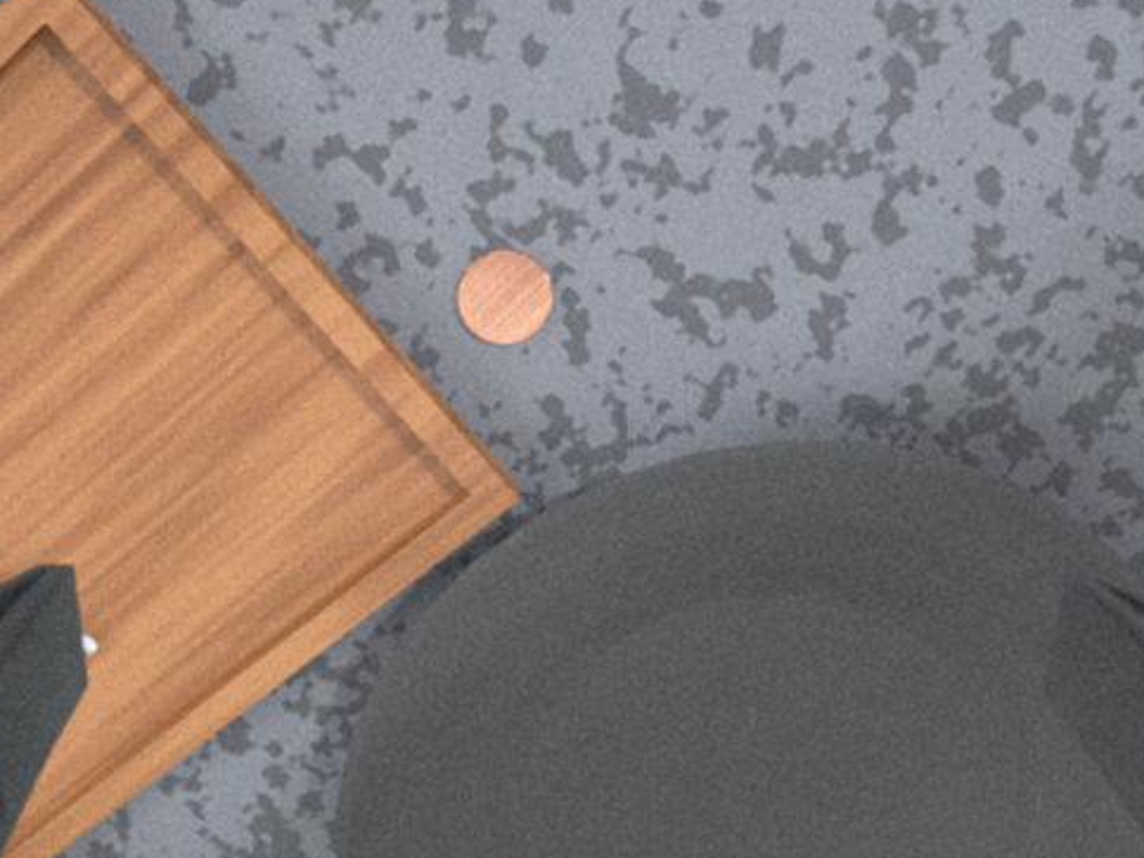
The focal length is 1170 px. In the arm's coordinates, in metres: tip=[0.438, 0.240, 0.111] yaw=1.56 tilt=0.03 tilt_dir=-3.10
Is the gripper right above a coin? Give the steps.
Coin: pixel (505, 297)
Spot straight below the gripper: (522, 326)
Gap right in the picture ≈ -0.004 m
Gap up in the picture ≈ 0.007 m
Picture right, in the arm's axes = (cos(yaw), sin(yaw)) = (cos(1.56), sin(1.56)) = (0.011, 1.000)
Picture up, in the arm's axes = (-sin(yaw), cos(yaw)) = (-1.000, 0.011)
Move = gap right × picture right + gap up × picture up = -0.004 × (0.011, 1.000) + 0.007 × (-1.000, 0.011) = (-0.007, -0.004) m
Goal = tip + move = (0.438, 0.240) + (-0.007, -0.004) = (0.431, 0.236) m
Distance to move = √((-0.007)² + (-0.004)²) = 0.008 m
Lined up (within 0.02 m)? 0.008 < 0.02, so yes
